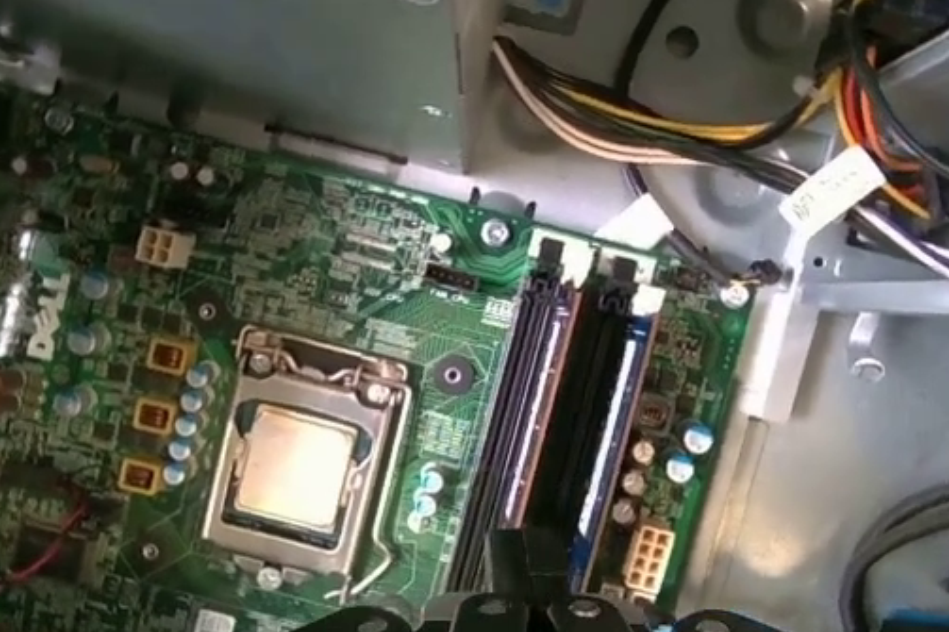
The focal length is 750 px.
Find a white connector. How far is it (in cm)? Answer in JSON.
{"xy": [163, 246], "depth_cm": 21.0}
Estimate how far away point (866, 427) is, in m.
0.238
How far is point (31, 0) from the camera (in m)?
0.143
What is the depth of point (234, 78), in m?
0.171
